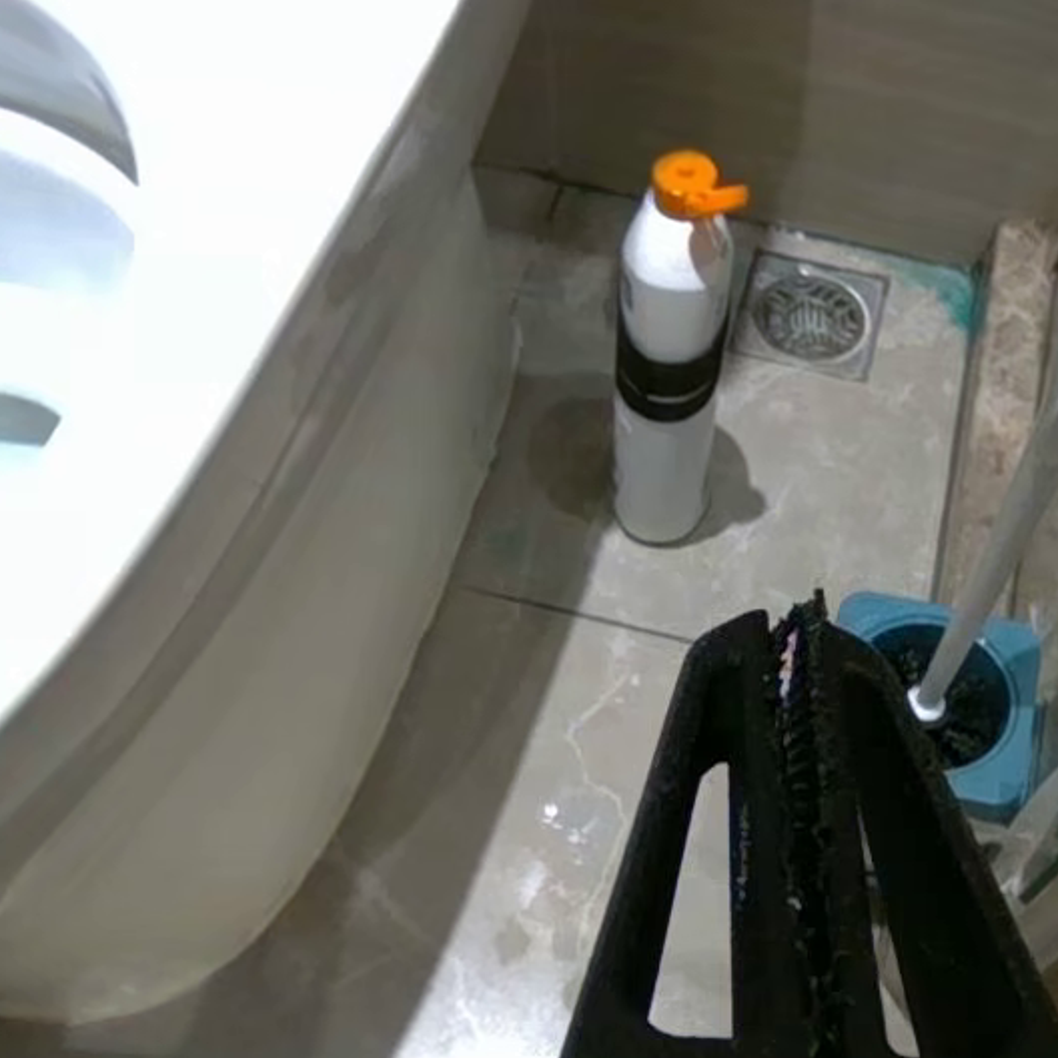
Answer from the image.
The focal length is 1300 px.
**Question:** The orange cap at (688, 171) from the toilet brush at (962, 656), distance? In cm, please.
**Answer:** 26.1 centimeters.

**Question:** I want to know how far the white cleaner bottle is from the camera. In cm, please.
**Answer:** 61.8 centimeters.

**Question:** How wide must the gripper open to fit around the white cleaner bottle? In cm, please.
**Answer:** 5.5 centimeters.

